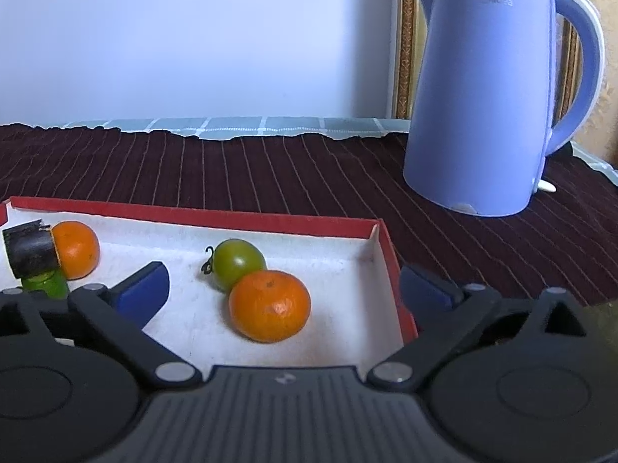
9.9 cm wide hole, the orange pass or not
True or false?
True

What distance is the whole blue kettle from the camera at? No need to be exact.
Roughly 29 cm

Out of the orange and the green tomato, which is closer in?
The orange

